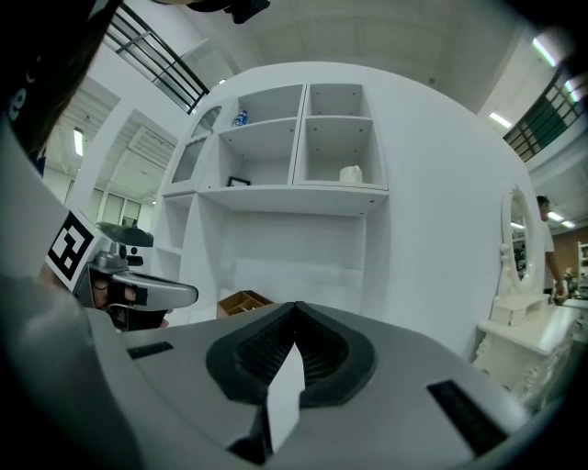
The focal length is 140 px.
estimated 3D distance, the surface at (375, 295) to the cup at (349, 174):
40 centimeters
more distant of the surface at (223, 209) / the surface at (183, 181):
The surface at (223, 209)
the surface at (281, 352) camera distance:
8 centimeters
further back: the surface at (282, 151) or the cup at (349, 174):
The surface at (282, 151)
viewer distance to the surface at (375, 295):
38 centimeters
nearest to cam (the surface at (209, 218)|the surface at (270, 193)):
The surface at (270, 193)
Distance (the surface at (270, 193), the surface at (223, 209)):
34 centimeters
